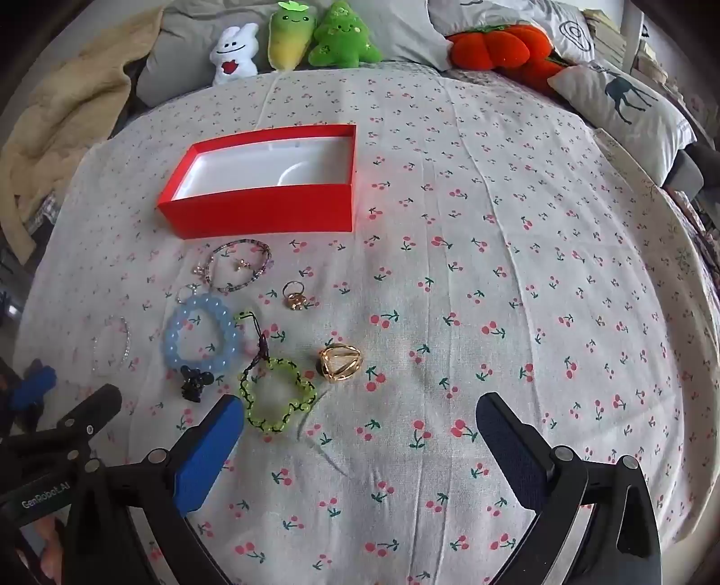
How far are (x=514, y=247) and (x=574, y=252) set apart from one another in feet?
0.276

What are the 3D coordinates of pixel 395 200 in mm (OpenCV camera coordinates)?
(33, -112, 250)

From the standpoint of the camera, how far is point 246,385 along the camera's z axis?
0.558 feet

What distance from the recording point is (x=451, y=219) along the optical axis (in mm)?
237

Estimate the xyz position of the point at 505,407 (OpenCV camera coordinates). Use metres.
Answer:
(0.051, 0.032, 0.086)

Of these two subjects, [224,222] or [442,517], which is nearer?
[442,517]

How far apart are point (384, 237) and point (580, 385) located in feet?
0.673

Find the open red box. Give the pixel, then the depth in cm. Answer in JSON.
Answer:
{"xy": [261, 211], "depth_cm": 20.6}

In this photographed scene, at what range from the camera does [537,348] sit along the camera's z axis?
17.8cm

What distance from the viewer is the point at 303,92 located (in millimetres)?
327

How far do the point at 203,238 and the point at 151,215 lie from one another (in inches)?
4.15

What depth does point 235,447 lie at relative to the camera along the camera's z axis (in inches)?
5.84

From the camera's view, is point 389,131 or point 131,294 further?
point 389,131

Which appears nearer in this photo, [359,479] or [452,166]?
[359,479]

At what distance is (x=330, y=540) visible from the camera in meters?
0.121

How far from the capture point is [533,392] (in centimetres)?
16.4

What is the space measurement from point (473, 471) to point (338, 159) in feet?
0.862

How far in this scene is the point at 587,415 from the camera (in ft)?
0.497

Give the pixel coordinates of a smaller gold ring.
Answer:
(295, 296)
